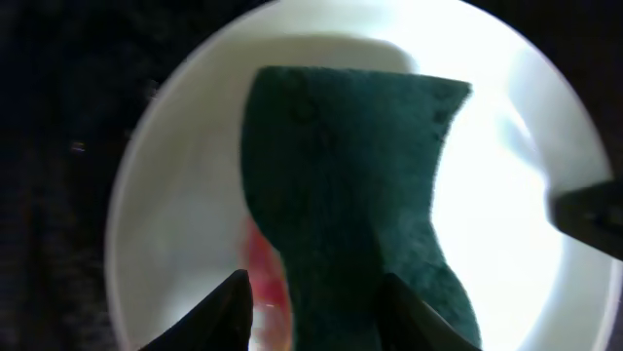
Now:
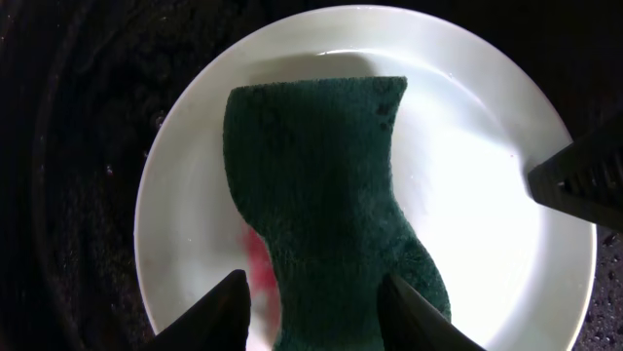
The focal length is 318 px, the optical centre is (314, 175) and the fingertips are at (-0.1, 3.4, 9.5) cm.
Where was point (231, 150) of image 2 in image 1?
[251, 144]
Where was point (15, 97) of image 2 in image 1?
out of view
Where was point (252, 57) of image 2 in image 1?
[277, 28]
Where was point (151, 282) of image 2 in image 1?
[128, 296]
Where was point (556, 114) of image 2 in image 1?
[600, 145]
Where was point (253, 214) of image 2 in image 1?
[272, 226]
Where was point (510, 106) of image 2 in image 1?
[549, 130]
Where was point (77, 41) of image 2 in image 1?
out of view
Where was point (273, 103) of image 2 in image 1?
[312, 92]
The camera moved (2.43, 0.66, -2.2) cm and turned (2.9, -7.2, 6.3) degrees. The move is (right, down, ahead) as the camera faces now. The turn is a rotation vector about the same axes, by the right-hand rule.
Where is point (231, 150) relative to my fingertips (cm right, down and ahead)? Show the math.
Same point in image 1: (251, 144)
Lens distortion: small
With the camera's turn undone = (251, 144) rotated by (-2.9, 7.2, -6.3) degrees = (290, 165)
Disparity in x = 290 − 231 = 59 px
Pixels from centre = 290 − 314 = -24 px
Depth = (focal length × move right − pixels from centre × move ahead) ÷ disparity = (318 × 2.43 − (-24) × (-2.2)) ÷ 59 = (772.74 − 52.8) ÷ 59 = 719.94 ÷ 59 = 12.2 cm
Right of the camera = (x − centre x) × depth ÷ focal length = (231 − 314) × 12.2 ÷ 318 = -3.2 cm
Down from the camera = (y − centre y) × depth ÷ focal length = (150 − 175) × 12.2 ÷ 318 = -1.0 cm
From the fingertips = (right, down, depth) − fingertips = (-3.2, -1.0, 12.2) − (-0.1, 3.4, 9.5) = (-3.1, -4.4, 2.7) cm
Is that point where the fingertips would close? no
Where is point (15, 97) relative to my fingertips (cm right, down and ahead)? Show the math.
Same point in image 1: out of view, so can't triangulate
Depth ≈ 14.2 cm
Right of the camera ≈ -13.6 cm
Down from the camera ≈ -3.6 cm
From the fingertips = (right, down, depth) − fingertips = (-13.6, -3.6, 14.2) − (-0.1, 3.4, 9.5) = (-13.5, -7.0, 4.7) cm
Is that point where the fingertips would close? no
